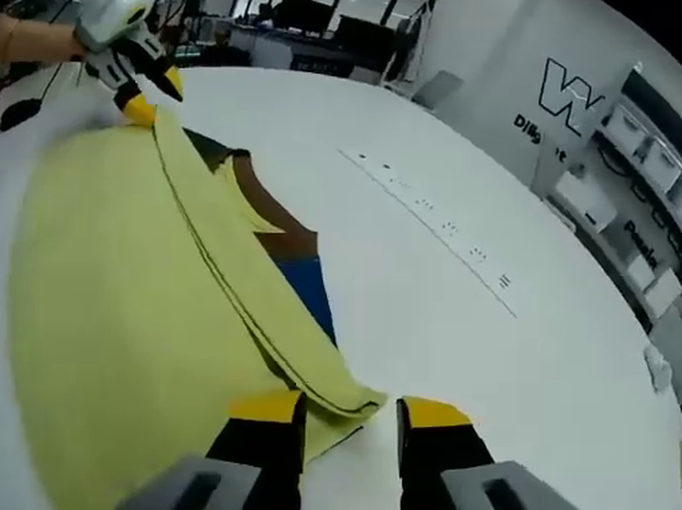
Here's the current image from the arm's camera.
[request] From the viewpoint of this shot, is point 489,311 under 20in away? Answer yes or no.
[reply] Yes.
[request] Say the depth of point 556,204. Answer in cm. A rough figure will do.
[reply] 134cm.
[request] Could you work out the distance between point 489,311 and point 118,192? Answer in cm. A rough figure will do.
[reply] 33cm.
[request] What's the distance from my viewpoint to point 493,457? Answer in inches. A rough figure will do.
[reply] 5in.
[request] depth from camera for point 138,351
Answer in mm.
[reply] 107mm.
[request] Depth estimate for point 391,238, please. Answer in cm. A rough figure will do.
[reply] 25cm.
